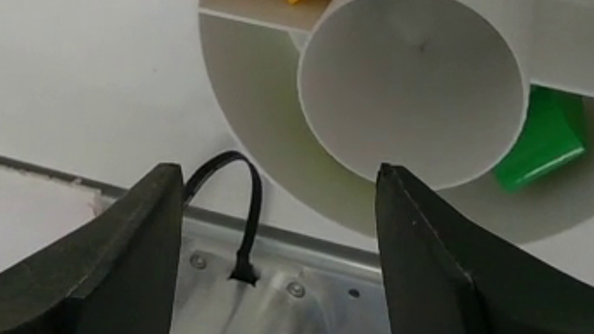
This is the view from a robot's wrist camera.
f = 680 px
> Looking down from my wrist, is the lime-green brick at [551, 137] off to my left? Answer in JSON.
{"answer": false}
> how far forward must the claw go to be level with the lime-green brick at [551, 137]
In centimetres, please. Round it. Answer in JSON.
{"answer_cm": 5}
